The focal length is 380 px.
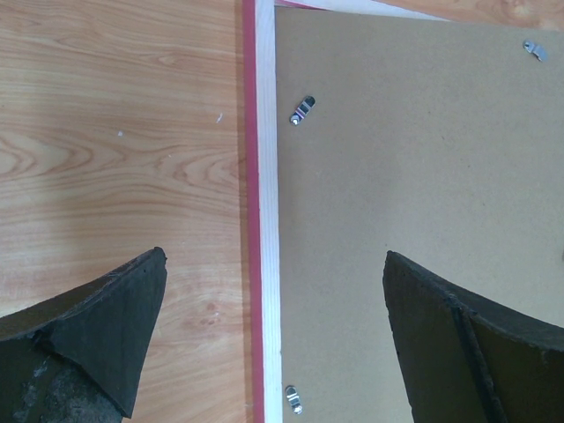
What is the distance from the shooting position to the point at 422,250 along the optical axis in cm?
30.9

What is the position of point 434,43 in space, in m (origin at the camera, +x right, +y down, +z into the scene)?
(0.122, -0.134, 0.305)

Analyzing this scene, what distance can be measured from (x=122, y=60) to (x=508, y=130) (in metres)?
0.303

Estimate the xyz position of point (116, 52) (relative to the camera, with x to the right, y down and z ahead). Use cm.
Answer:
(-9.8, -9.4, 22.3)

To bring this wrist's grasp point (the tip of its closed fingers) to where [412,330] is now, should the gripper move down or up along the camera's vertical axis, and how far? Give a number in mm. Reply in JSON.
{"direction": "down", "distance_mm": 18}

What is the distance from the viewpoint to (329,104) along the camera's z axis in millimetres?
283

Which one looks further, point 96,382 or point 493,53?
point 493,53

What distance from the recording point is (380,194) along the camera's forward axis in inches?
11.76

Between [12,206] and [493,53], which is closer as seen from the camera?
[12,206]

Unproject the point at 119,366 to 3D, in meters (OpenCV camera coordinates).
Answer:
(-0.045, 0.043, 0.104)

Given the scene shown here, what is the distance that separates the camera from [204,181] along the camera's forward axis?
254 millimetres

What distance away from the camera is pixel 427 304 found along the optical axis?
0.107 metres

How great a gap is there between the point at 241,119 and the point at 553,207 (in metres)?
0.281

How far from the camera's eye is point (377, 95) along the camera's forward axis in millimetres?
293

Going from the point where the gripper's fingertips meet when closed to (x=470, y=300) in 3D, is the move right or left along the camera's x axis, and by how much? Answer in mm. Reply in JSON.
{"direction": "right", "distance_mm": 52}

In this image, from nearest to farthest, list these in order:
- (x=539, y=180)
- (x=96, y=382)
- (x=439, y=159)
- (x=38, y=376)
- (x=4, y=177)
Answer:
(x=38, y=376) → (x=96, y=382) → (x=4, y=177) → (x=439, y=159) → (x=539, y=180)

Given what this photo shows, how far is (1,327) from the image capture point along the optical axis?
0.245 ft

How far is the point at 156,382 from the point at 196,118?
0.176 m

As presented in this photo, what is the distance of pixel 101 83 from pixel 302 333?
0.218 meters

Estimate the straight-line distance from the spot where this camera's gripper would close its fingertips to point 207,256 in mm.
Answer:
120

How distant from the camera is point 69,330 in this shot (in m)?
0.078

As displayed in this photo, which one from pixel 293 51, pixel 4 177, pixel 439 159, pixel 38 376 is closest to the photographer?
pixel 38 376

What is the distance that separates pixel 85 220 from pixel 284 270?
136mm

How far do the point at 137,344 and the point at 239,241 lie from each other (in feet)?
0.502

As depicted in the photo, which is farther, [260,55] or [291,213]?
[291,213]

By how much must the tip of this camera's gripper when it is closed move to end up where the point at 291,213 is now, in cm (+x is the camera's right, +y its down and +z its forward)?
(1.0, -1.7, 13.0)

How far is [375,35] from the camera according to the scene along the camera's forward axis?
0.954 feet
